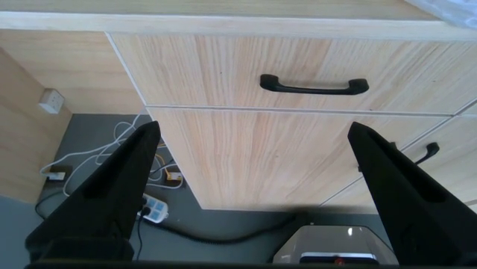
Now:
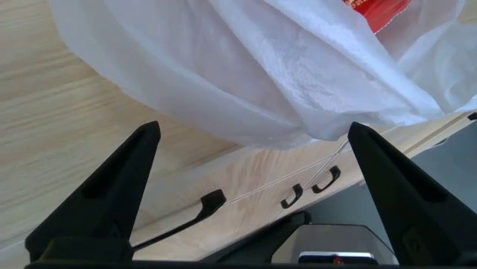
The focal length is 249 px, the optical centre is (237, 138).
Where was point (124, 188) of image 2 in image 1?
on the gripper
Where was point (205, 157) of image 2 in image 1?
[409, 15]
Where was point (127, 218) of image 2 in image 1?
on the gripper
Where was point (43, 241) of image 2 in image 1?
on the gripper
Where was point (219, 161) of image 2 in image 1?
[413, 25]
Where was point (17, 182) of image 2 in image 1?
out of view
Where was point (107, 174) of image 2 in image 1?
on the gripper
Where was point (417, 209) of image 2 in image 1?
on the gripper
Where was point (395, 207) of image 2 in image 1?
on the gripper
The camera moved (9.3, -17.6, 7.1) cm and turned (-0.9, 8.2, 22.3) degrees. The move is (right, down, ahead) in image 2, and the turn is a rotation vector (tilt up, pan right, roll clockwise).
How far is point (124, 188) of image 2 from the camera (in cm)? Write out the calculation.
In image 1: it moves with the camera, so can't triangulate
Depth ≈ 8.9 cm
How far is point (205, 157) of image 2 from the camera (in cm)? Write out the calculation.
In image 1: (409, 15)
Lens distortion: small
Corrected for the turn = (409, 15) rotated by (0.9, -8.2, -22.3) degrees = (308, -28)
Disparity in y = -28 - 157 = -185 px
Pixels from centre = -28 - 138 = -166 px
Depth = (focal length * move down - pixels from centre * move ahead) / disparity = (249 * (-17.6) - (-166) * 7.1) / (-185) = (-4382.4 - (-1178.6)) / (-185) = -3203.8 / (-185) = 17.3 cm
